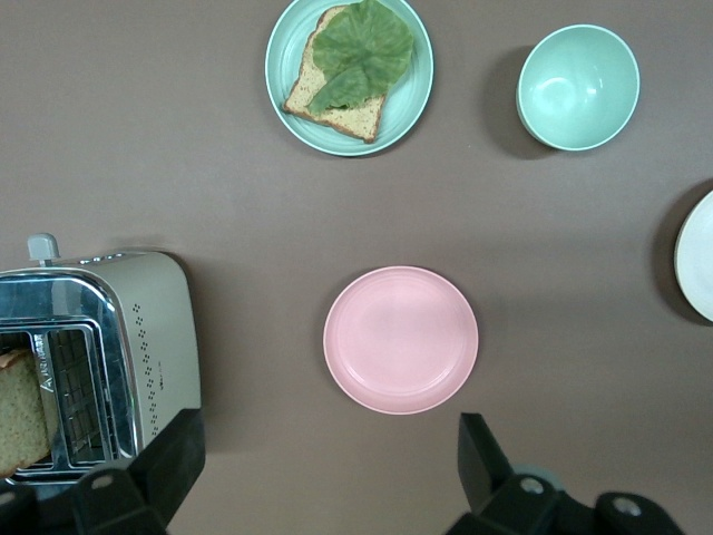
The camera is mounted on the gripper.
> Which side of the leaf, left or right from the camera's view, can a gripper come in from sideways with no risk of bumping the toaster?
Right.
> Suppose the toaster got nudged directly away from the leaf. Would it move to the left or right in the image?
Left.
> Sweeping a ruler's edge bottom-to-top across the picture, which object does it meet first, the leaf or the toaster?
The toaster.
